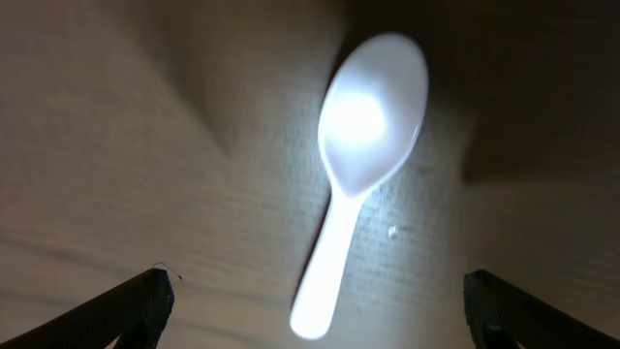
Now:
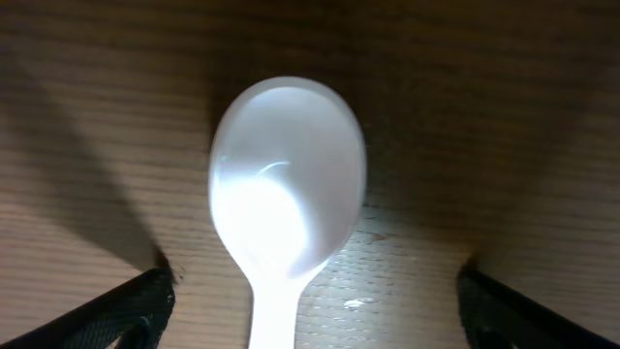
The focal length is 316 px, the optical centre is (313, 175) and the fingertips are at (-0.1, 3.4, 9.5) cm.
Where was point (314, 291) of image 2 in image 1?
[368, 214]
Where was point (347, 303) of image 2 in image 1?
[390, 230]
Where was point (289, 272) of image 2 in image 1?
[359, 185]
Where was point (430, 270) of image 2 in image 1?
[458, 207]
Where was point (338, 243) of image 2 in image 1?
[397, 166]
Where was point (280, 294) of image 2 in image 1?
[347, 207]
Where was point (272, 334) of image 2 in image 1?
[332, 246]
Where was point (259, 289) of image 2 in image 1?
[334, 198]
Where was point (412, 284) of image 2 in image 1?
[443, 218]
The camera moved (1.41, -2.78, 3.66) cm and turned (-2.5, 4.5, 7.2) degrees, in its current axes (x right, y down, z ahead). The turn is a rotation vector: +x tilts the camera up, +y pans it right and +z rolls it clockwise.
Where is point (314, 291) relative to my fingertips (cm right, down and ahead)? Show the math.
Same point in image 1: (368, 214)
Lens distortion: small
With the camera's turn undone = (368, 214) rotated by (2.5, -4.5, -7.2) degrees = (346, 194)
Disparity in y = 194 − 291 = -97 px
Pixels from centre = 194 − 175 = 19 px
Depth = (focal length × move down − pixels from centre × move ahead) / disparity = (316 × (-2.78) − 19 × 3.66) / (-97) = (-878.48 − 69.54) / (-97) = -948.02 / (-97) = 9.8 cm
Right of the camera = (x − centre x) × depth / focal length = (314 − 313) × 9.8 / 316 = 0.0 cm
Down from the camera = (y − centre y) × depth / focal length = (291 − 175) × 9.8 / 316 = 3.6 cm
From the fingertips = (right, down, depth) − fingertips = (0.0, 3.6, 9.8) − (-0.1, 3.4, 9.5) = (0.1, 0.2, 0.3) cm
If I closed now, would that point be between the fingertips? yes
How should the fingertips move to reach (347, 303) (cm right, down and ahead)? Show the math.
Same point in image 1: (390, 230)
Lens distortion: small
With the camera's turn undone = (390, 230) rotated by (2.5, -4.5, -7.2) degrees = (369, 207)
Disparity in y = 207 − 303 = -96 px
Pixels from centre = 207 − 175 = 32 px
Depth = (focal length × move down − pixels from centre × move ahead) / disparity = (316 × (-2.78) − 32 × 3.66) / (-96) = (-878.48 − 117.12) / (-96) = -995.6 / (-96) = 10.4 cm
Right of the camera = (x − centre x) × depth / focal length = (347 − 313) × 10.4 / 316 = 1.1 cm
Down from the camera = (y − centre y) × depth / focal length = (303 − 175) × 10.4 / 316 = 4.2 cm
From the fingertips = (right, down, depth) − fingertips = (1.1, 4.2, 10.4) − (-0.1, 3.4, 9.5) = (1.2, 0.8, 0.9) cm
If I closed now, would that point be between the fingertips? maybe
